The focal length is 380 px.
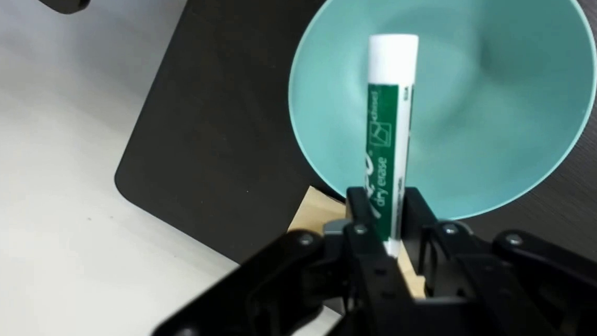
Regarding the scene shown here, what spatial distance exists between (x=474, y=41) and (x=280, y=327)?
233 mm

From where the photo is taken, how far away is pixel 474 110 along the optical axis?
27.7cm

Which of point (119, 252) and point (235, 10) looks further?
point (119, 252)

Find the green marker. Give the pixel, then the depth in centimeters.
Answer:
(390, 138), 14.3 centimeters

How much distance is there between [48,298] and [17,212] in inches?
4.71

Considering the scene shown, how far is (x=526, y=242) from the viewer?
115 mm

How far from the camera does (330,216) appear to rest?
362mm

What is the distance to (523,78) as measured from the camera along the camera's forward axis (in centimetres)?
23.9

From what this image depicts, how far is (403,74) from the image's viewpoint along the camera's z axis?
0.441ft

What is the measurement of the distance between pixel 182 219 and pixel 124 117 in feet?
0.76

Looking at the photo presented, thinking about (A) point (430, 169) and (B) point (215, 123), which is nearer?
(A) point (430, 169)

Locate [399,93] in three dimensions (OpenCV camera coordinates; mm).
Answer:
(36, -27, 136)

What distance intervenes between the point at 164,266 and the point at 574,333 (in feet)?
1.66

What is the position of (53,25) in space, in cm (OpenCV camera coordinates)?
(-36.8, -21.4, 59.0)

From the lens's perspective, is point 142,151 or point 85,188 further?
point 85,188

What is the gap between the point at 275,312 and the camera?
0.337 feet

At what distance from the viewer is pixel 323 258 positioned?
0.390 feet

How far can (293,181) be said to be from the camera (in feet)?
1.18
